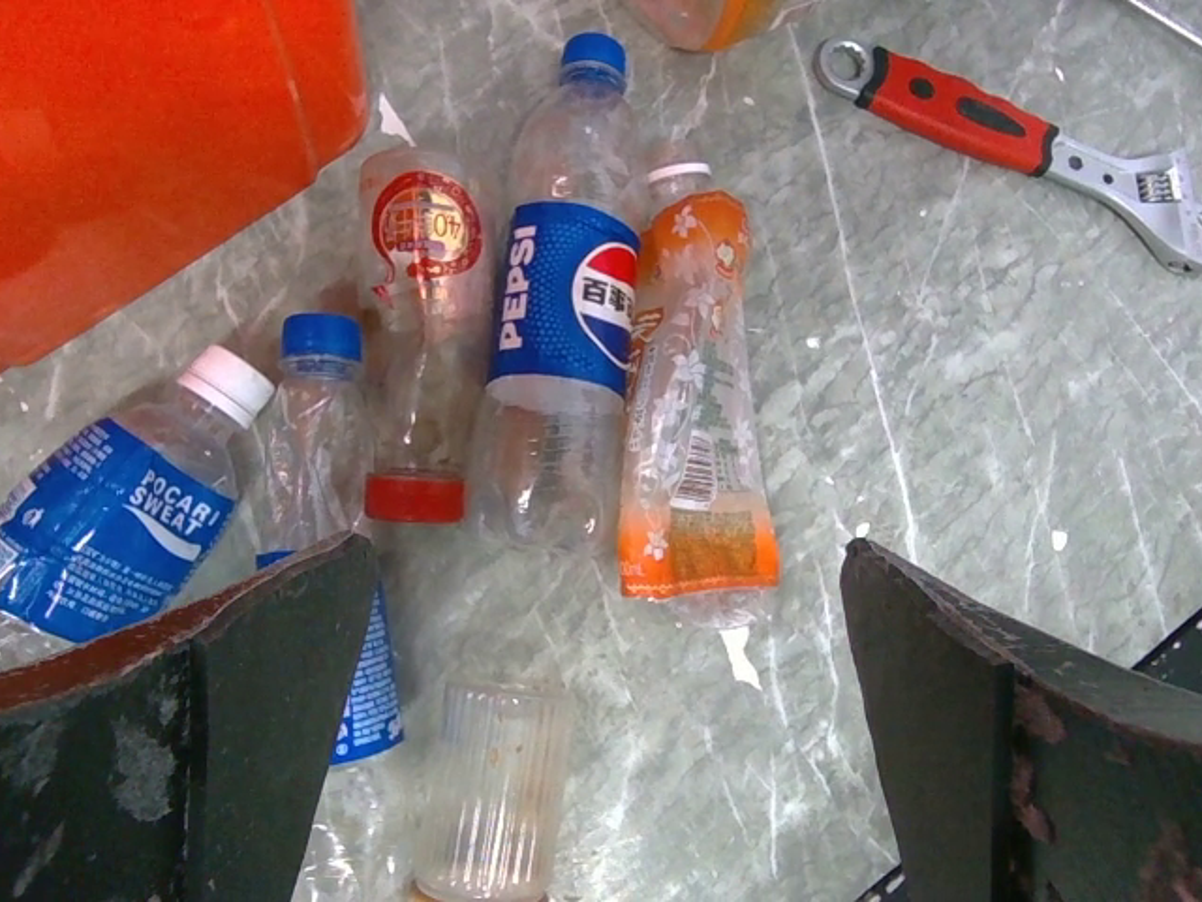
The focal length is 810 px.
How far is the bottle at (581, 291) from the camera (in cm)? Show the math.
Actual span ≈ 5.3 cm
Opposite edges: (503, 284), (632, 296)
Span in the image = √((632 - 503)² + (296 - 284)²) = 130 px
Depth = focal length · actual span / span in the image = 810 · 5.3 / 130 = 33.0 cm
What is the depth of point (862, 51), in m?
0.427
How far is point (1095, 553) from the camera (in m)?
0.410
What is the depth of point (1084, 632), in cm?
40.2
